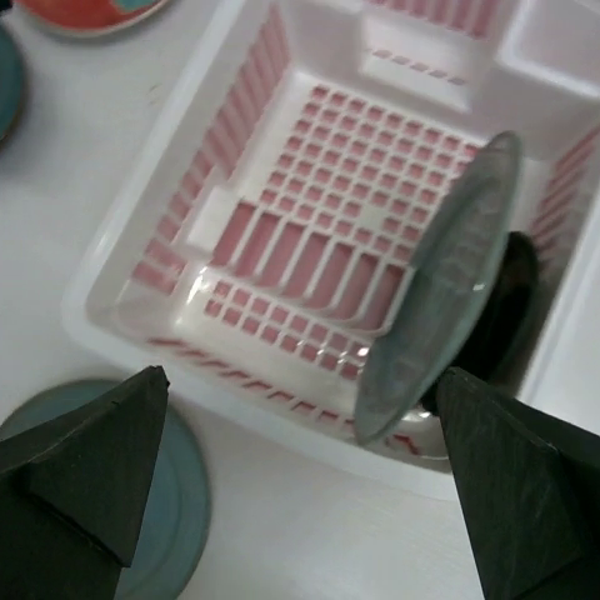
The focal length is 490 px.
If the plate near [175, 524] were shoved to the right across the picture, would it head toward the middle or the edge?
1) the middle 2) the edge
1
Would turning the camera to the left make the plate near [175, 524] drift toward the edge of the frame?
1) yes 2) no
2
